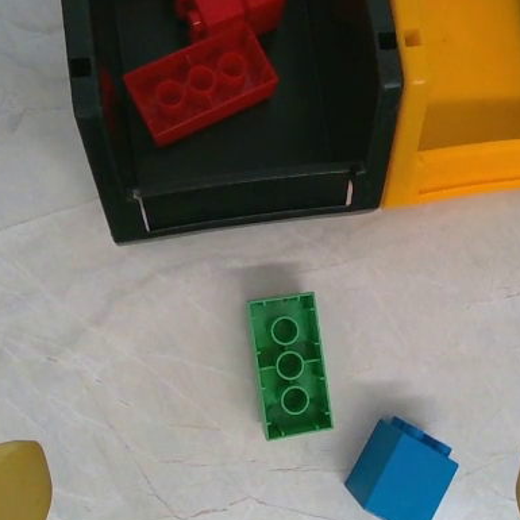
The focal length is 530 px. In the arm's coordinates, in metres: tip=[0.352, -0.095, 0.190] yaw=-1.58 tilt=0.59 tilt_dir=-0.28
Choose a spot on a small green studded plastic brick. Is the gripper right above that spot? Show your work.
Small green studded plastic brick: at (285, 335)
Spot straight below the gripper: (221, 382)
Gap right in the image: about 0.028 m
Gap up in the image: about 0.023 m
Image right, in the arm's axes = (cos(yaw), sin(yaw)) = (cos(-1.58), sin(-1.58)) = (-0.009, -1.000)
Image up, in the arm's axes = (-sin(yaw), cos(yaw)) = (1.000, -0.009)
Move = gap right * image right + gap up * image up = 0.028 * (-0.009, -1.000) + 0.023 * (1.000, -0.009) = (0.023, -0.028) m
Goal = tip + move = (0.352, -0.095) + (0.023, -0.028) = (0.375, -0.123) m
Length of the move = sqrt(0.023^2 + (-0.028)^2) = 0.036 m
Lined up (within 0.02 m)? 0.036 >= 0.02, so no
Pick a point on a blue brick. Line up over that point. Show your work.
Blue brick: at (403, 472)
Spot straight below the gripper: (221, 382)
Gap right in the image: about 0.079 m
Gap up in the image: about -0.039 m
Image right, in the arm's axes = (cos(yaw), sin(yaw)) = (cos(-1.58), sin(-1.58)) = (-0.009, -1.000)
Image up, in the arm's axes = (-sin(yaw), cos(yaw)) = (1.000, -0.009)
Move = gap right * image right + gap up * image up = 0.079 * (-0.009, -1.000) + (-0.039) * (1.000, -0.009) = (-0.040, -0.079) m
Goal = tip + move = (0.352, -0.095) + (-0.040, -0.079) = (0.312, -0.174) m
Length of the move = sqrt((-0.040)^2 + (-0.079)^2) = 0.089 m
Lined up to begin with (within 0.02 m)? 0.089 >= 0.02, so no
